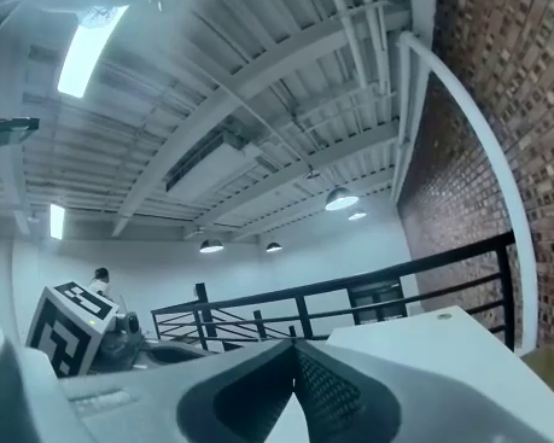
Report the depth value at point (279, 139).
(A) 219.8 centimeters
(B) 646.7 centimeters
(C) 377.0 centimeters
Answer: A
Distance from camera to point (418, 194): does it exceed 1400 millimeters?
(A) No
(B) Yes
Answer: B
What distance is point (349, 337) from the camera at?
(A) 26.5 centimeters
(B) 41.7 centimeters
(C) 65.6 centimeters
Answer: C
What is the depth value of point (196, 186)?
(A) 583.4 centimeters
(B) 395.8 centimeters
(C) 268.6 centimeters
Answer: C
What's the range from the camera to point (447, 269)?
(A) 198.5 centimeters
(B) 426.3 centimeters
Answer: A
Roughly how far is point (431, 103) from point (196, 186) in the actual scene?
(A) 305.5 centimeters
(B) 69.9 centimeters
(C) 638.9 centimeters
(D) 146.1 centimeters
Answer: A
